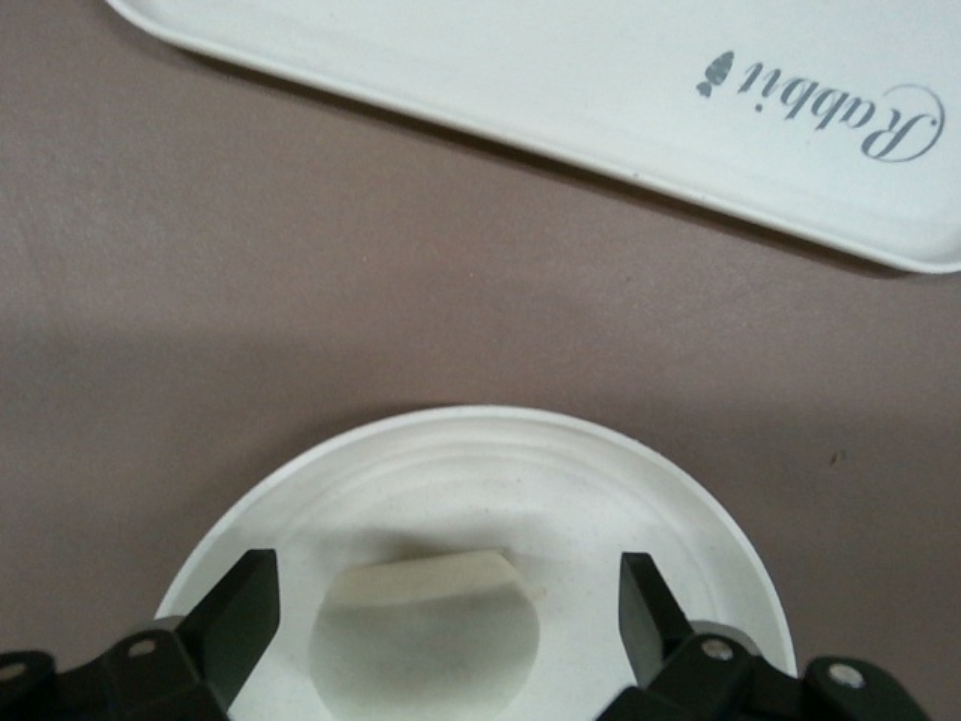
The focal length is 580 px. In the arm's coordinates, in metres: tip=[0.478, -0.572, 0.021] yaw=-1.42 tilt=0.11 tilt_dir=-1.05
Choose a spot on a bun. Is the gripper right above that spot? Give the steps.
Bun: at (428, 583)
Where the gripper would land: (448, 586)
Error right in the picture ≈ -0.006 m
Error up in the picture ≈ 0.001 m
Picture right, in the arm's axes = (cos(yaw), sin(yaw)) = (cos(-1.42), sin(-1.42)) = (0.150, -0.989)
Picture up, in the arm's axes = (-sin(yaw), cos(yaw)) = (0.989, 0.150)
Move = error right * picture right + error up * picture up = -0.006 * (0.150, -0.989) + 0.001 * (0.989, 0.150) = (0.000, 0.006) m
Target = tip + move = (0.478, -0.572) + (0.000, 0.006) = (0.478, -0.566) m
Distance to move = sqrt(0.000^2 + 0.006^2) = 0.006 m
Lined up (within 0.02 m)? 0.006 < 0.02, so yes
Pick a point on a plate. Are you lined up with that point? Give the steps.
Plate: at (661, 497)
Where the gripper would land: (448, 586)
Error right in the picture ≈ 0.067 m
Error up in the picture ≈ 0.019 m
Picture right, in the arm's axes = (cos(yaw), sin(yaw)) = (cos(-1.42), sin(-1.42)) = (0.150, -0.989)
Picture up, in the arm's axes = (-sin(yaw), cos(yaw)) = (0.989, 0.150)
Move = error right * picture right + error up * picture up = 0.067 * (0.150, -0.989) + 0.019 * (0.989, 0.150) = (0.029, -0.063) m
Target = tip + move = (0.478, -0.572) + (0.029, -0.063) = (0.507, -0.635) m
Distance to move = sqrt(0.029^2 + (-0.063)^2) = 0.069 m
Lined up (within 0.02 m)? 0.069 >= 0.02, so no
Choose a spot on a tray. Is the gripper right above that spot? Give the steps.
Tray: at (601, 77)
Where the gripper would land: (448, 586)
Error right in the picture ≈ 0.052 m
Error up in the picture ≈ 0.151 m
Picture right, in the arm's axes = (cos(yaw), sin(yaw)) = (cos(-1.42), sin(-1.42)) = (0.150, -0.989)
Picture up, in the arm's axes = (-sin(yaw), cos(yaw)) = (0.989, 0.150)
Move = error right * picture right + error up * picture up = 0.052 * (0.150, -0.989) + 0.151 * (0.989, 0.150) = (0.157, -0.029) m
Target = tip + move = (0.478, -0.572) + (0.157, -0.029) = (0.635, -0.601) m
Distance to move = sqrt(0.157^2 + (-0.029)^2) = 0.160 m
Lined up (within 0.02 m)? 0.160 >= 0.02, so no
